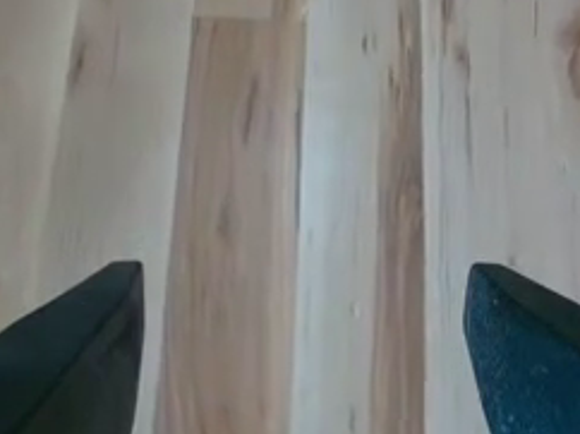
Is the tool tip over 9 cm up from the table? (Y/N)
Y
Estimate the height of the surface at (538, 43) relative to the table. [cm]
It's 0.0 cm up.
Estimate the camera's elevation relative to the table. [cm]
The camera is at 26.6 cm.
